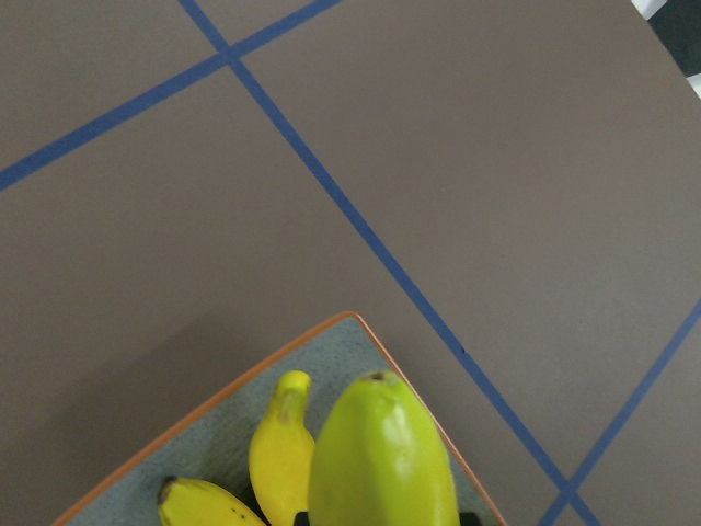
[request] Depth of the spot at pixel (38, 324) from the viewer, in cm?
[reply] Maybe 29.3cm.
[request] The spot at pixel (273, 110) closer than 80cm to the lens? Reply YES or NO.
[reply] YES
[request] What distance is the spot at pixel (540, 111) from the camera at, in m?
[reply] Estimated at 0.446m.
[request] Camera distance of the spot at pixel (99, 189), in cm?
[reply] 31.6cm or so.
